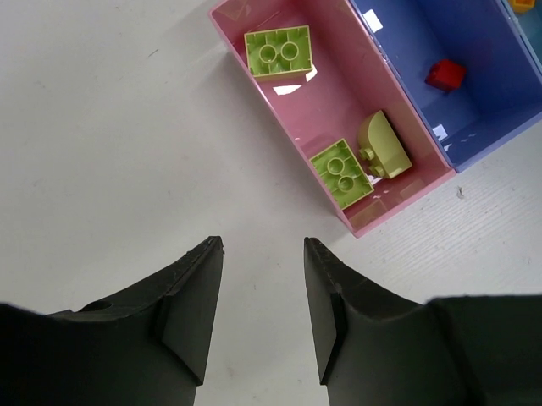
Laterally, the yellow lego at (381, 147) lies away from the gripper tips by 3.3 in right.
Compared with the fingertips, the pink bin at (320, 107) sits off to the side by 1.8 in right.
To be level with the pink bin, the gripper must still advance 5.9 in.
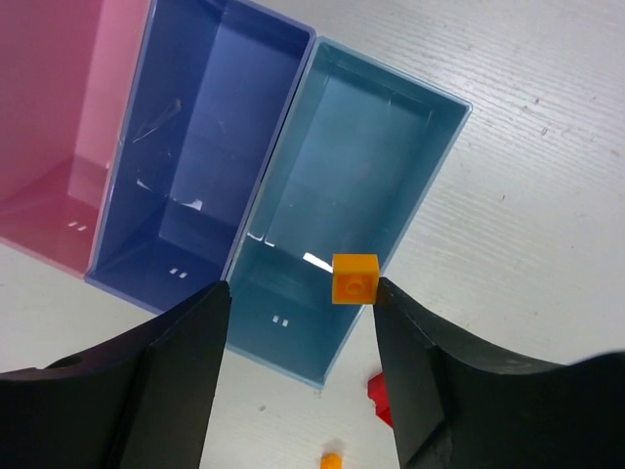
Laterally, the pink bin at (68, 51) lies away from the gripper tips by 5.5 in left.
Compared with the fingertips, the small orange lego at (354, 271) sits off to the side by 0.8 in right.
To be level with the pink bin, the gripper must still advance 5.9 in.
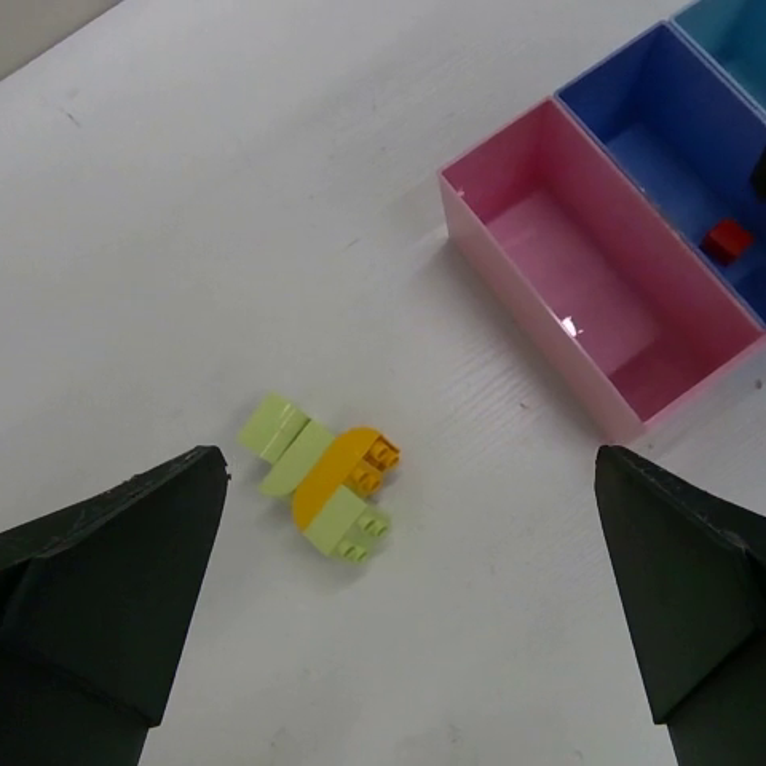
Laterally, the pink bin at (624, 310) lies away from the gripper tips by 4.7 in right.
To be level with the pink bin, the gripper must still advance 7.2 in.
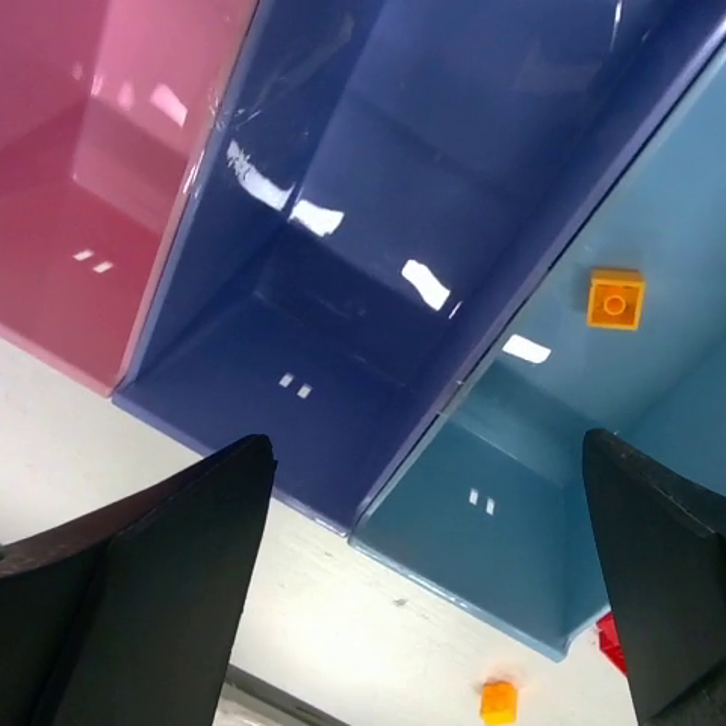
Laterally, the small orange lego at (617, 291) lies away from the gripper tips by 2.3 in right.
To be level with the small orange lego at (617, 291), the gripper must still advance 2.2 in.
